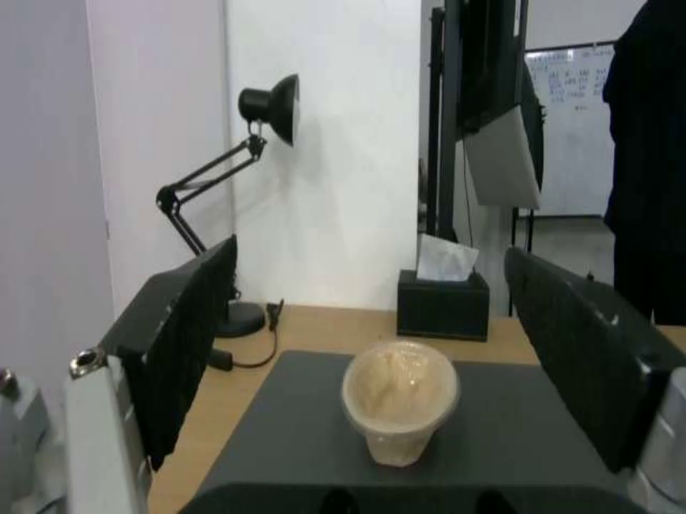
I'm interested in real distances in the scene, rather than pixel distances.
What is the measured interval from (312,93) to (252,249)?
1.219ft

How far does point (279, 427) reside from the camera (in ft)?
1.691

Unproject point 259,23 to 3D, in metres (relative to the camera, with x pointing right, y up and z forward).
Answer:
(-0.220, 0.472, 0.937)

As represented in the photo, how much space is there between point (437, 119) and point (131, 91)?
3.104 feet

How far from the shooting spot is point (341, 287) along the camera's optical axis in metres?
0.977

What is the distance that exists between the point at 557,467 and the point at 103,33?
127.9 centimetres

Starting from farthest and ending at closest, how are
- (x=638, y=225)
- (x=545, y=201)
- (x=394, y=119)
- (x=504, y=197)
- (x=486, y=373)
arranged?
(x=545, y=201), (x=504, y=197), (x=638, y=225), (x=394, y=119), (x=486, y=373)

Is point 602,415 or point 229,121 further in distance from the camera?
point 229,121

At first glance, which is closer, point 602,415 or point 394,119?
point 602,415

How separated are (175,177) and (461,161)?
2.352 m

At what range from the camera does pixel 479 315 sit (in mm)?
757

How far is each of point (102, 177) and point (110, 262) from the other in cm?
19.5

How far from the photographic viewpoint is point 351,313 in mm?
935

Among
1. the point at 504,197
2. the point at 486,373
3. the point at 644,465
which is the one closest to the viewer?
the point at 644,465

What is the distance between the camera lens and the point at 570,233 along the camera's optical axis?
2736 millimetres

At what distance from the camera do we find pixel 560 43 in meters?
2.624

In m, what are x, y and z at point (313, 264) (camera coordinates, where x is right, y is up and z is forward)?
(-0.078, -0.014, 0.987)

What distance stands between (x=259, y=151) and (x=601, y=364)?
80.0 cm

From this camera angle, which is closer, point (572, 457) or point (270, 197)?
point (572, 457)

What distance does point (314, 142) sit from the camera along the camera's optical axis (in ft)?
3.124

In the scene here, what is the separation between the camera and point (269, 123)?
2.613 feet

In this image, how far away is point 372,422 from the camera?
16.02 inches

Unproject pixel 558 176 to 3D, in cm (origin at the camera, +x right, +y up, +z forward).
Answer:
(165.4, 46.2, 263.6)
